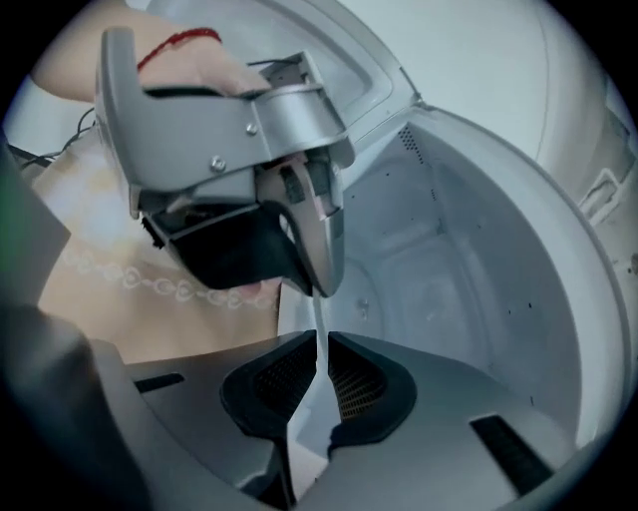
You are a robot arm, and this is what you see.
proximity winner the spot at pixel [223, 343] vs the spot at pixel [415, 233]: The spot at pixel [223, 343]
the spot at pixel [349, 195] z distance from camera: 22.6 cm
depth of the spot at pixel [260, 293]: 16.1 cm
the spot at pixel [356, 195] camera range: 22.7 cm
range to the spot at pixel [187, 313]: 10.2 cm
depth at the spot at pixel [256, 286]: 16.1 cm
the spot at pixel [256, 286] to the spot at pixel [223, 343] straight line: 6.8 cm
